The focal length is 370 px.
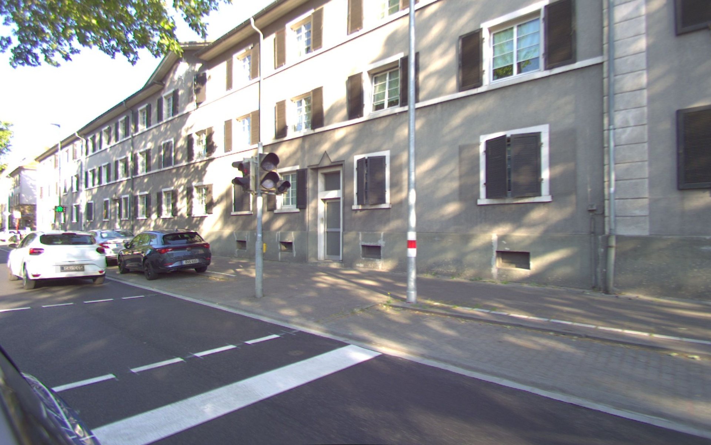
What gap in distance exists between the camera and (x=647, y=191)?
7.10 m

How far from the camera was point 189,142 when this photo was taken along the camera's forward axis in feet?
65.2

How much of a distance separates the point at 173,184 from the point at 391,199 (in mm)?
15241

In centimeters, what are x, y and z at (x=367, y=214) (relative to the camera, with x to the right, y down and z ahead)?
(56, -22, 1179)

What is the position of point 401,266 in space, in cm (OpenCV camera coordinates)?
(153, 130, 1084)

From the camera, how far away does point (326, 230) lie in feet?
44.9

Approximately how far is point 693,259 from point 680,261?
7.1 inches

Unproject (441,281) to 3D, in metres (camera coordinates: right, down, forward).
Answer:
(2.30, 1.47, 9.30)

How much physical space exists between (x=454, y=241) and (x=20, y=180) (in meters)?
70.2

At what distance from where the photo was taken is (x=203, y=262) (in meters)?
11.2

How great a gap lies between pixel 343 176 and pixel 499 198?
5.27 metres

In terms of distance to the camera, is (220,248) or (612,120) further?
(220,248)

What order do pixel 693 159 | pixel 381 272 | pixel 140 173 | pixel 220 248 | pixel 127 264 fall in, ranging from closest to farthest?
pixel 693 159
pixel 381 272
pixel 127 264
pixel 220 248
pixel 140 173

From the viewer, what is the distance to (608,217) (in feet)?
24.9

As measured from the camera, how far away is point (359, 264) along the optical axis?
39.1 ft

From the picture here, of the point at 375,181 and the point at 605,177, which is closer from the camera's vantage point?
the point at 605,177

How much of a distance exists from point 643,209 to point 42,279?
513 inches

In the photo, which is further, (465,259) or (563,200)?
(465,259)

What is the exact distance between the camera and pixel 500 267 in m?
9.03

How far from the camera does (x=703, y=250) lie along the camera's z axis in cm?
655

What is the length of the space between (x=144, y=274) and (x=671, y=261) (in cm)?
1315

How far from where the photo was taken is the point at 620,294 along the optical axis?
7.19m

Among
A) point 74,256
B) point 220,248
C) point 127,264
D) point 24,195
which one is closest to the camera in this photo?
point 74,256
